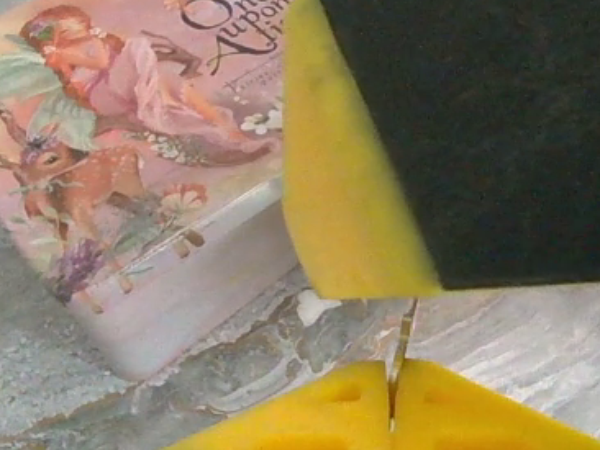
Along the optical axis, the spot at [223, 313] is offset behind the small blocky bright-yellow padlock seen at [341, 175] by 10 inches.
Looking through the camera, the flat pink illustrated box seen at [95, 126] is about 11 inches away.
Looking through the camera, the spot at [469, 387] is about 3 inches away.
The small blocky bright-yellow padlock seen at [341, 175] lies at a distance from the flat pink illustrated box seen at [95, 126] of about 10 inches.
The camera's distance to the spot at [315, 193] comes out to 3 inches.
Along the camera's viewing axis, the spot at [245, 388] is 12 inches out.
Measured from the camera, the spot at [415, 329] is 12 inches away.
